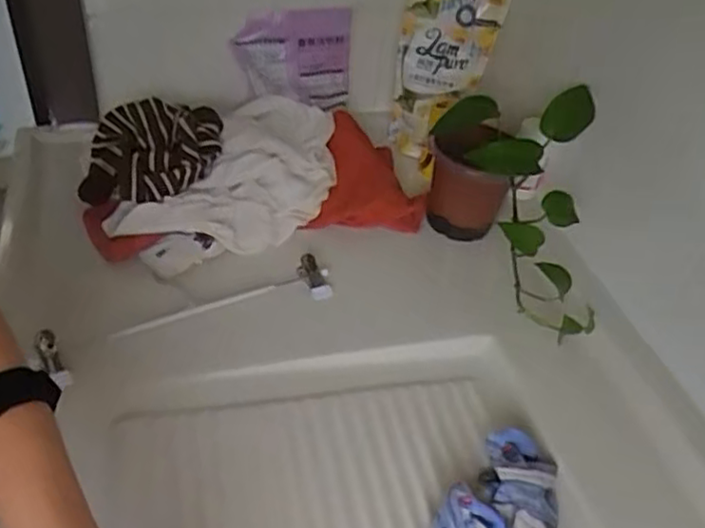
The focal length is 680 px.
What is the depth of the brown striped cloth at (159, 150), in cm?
81.6
